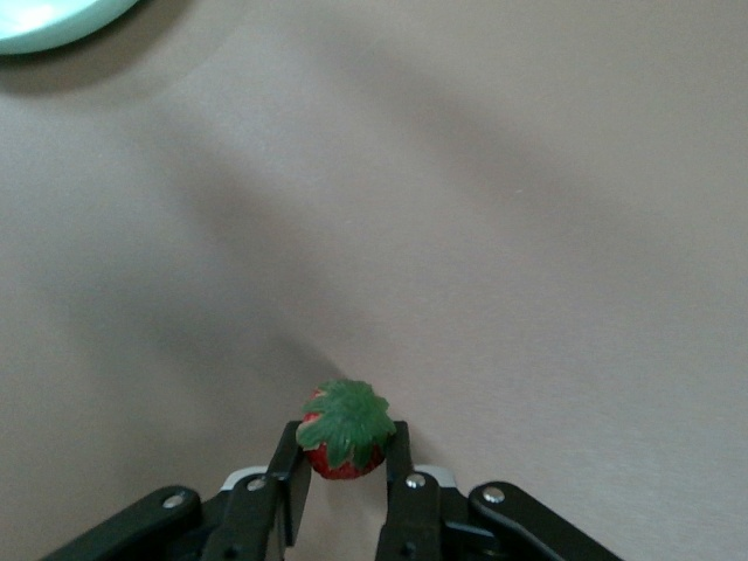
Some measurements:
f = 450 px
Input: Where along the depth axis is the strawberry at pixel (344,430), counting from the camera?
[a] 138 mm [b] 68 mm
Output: [a] 138 mm
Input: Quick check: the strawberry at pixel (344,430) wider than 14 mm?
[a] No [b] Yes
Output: [b] Yes
